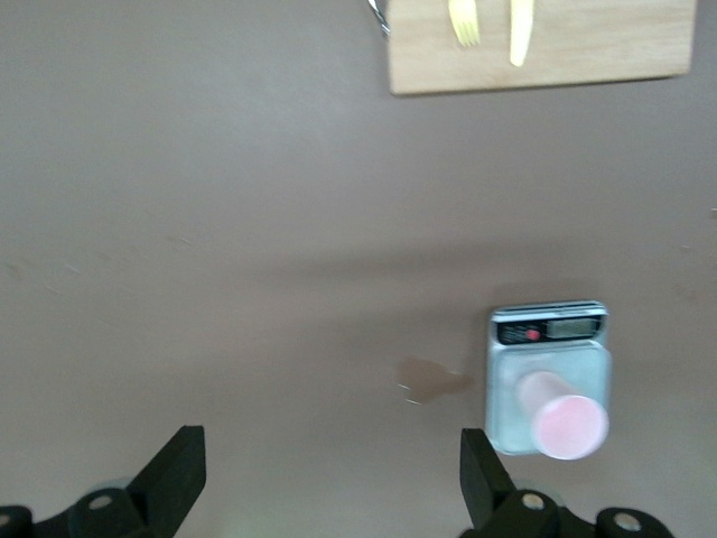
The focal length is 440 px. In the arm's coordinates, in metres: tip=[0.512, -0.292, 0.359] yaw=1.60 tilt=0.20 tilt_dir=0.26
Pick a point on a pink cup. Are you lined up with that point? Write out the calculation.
Pink cup: at (566, 423)
Going straight down, the gripper lands at: (338, 240)
Offset right in the image ≈ 0.233 m
Offset up in the image ≈ -0.174 m
Image right, in the arm's axes = (cos(yaw), sin(yaw)) = (cos(1.60), sin(1.60)) = (-0.029, 1.000)
Image up, in the arm's axes = (-sin(yaw), cos(yaw)) = (-1.000, -0.029)
Move = offset right · image right + offset up · image up = 0.233 · (-0.029, 1.000) + (-0.174) · (-1.000, -0.029) = (0.167, 0.238) m
Goal = tip + move = (0.512, -0.292) + (0.167, 0.238) = (0.679, -0.054) m
Length of the move = √(0.167² + 0.238²) = 0.291 m
Lined up (within 0.02 m)? 0.291 ≥ 0.02, so no
